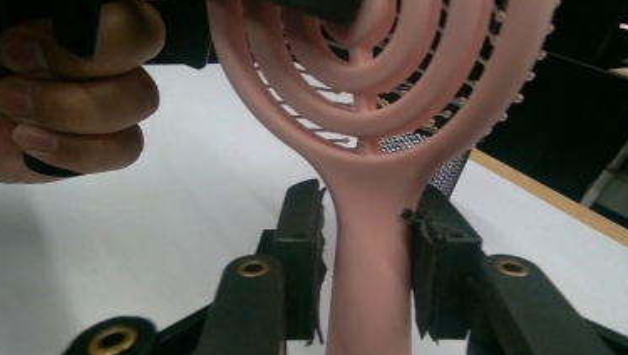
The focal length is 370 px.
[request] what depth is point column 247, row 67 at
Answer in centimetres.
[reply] I'd say 8.7 centimetres.
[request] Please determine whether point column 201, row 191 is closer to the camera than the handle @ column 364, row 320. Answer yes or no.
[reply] No.
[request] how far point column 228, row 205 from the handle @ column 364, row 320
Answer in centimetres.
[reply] 21.3 centimetres
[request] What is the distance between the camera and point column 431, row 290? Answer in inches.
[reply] It's roughly 2.8 inches from the lens.
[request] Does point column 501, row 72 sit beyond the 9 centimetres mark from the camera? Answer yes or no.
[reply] No.
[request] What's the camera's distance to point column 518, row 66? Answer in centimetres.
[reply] It's roughly 6.5 centimetres from the lens.
